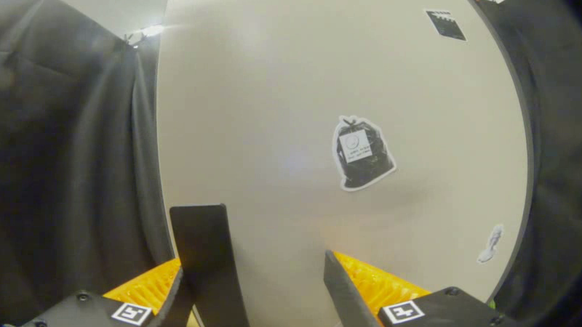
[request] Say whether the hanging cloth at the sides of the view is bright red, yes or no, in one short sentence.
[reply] No, the hanging cloth is dark, close to black.
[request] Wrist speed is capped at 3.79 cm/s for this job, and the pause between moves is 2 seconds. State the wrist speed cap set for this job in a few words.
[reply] 3.79 cm/s
[request] Let me check the distance from the point at (356, 190) to the point at (384, 192). (Unit: cm) Leave out the unit.
[reply] 2.0
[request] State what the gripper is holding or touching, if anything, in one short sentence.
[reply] The jaws are open and don't seem to be gripping anything, though a black bar is beside the left finger and it's unclear whether they touch.
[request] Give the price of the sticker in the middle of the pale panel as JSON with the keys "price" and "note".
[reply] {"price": null, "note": "The price can't be told from the photo."}
